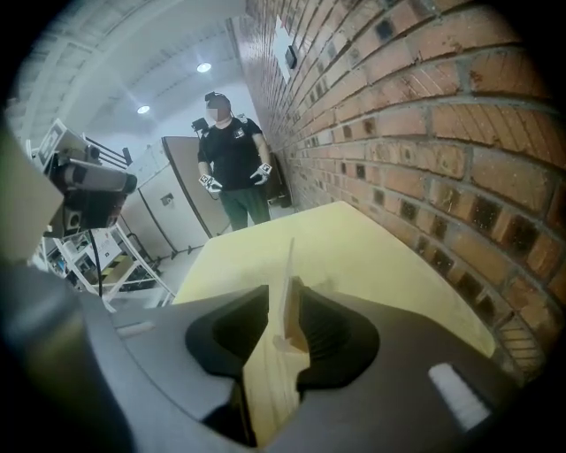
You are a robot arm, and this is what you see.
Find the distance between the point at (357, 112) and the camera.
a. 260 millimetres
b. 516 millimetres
a
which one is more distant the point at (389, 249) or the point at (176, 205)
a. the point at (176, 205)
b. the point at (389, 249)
a
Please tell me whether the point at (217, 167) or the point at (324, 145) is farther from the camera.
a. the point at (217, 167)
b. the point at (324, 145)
a
